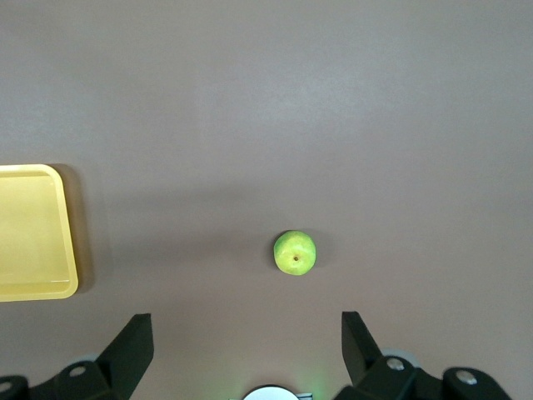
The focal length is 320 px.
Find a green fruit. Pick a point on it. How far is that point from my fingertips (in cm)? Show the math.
Where the fingertips would meet: at (247, 318), depth ≈ 16.4 cm
Green fruit: at (295, 250), depth ≈ 58.6 cm
Ahead = object depth − fingertip depth = 58.6 − 16.4 = 42.2 cm
Right of the fingertips ≈ 5.9 cm
Down from the fingertips ≈ 2.9 cm
Total distance = √(ahead² + right² + down²) = √(42.2² + 5.9² + 2.9²) = 42.7 cm
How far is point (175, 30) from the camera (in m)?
0.566
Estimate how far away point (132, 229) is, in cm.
63.6
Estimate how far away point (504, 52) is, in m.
0.583
